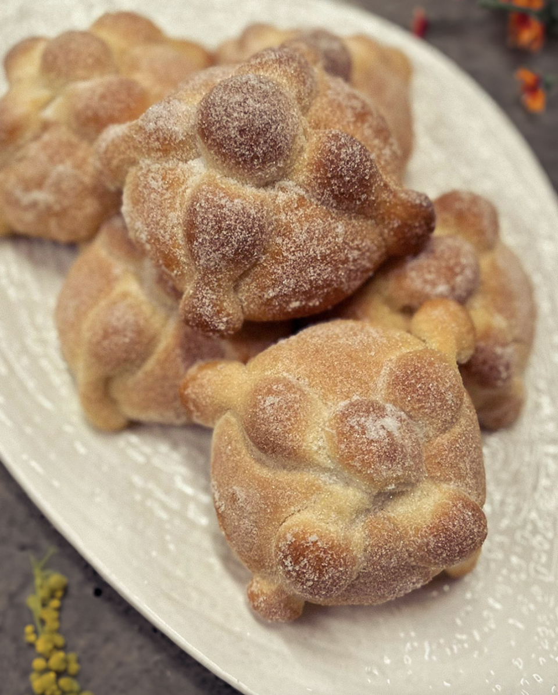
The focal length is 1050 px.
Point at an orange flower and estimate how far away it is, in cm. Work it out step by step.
Location: (532, 89)
Edges: (524, 67), (539, 112)
Size in pixels = √((539 − 524)² + (112 − 67)²) = 47 px
Actual size ≈ 2.1 cm
Distance = focal length × actual size / size in pixels = 1050 × 2.1 / 47 = 46.9 cm
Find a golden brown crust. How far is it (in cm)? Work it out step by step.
Location: (262, 191)
Edges: (100, 163), (432, 219)
Size in pixels = √((432 − 100)² + (219 − 163)²) = 337 px
Actual size ≈ 10.0 cm
Distance = focal length × actual size / size in pixels = 1050 × 10.0 / 337 = 31.2 cm
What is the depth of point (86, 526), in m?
0.341
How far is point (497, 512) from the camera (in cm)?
35.1
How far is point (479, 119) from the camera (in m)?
0.415
